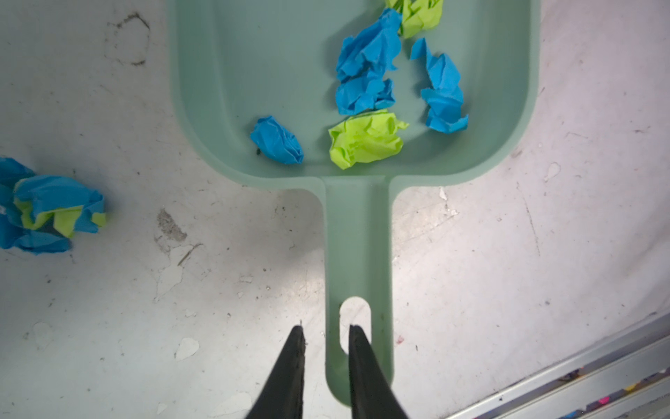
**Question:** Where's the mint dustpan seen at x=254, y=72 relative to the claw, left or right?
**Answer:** Left

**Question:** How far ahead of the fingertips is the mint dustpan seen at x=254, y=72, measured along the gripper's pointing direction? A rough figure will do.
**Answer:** 7 centimetres

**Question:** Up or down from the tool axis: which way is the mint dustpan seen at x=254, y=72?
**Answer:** Up

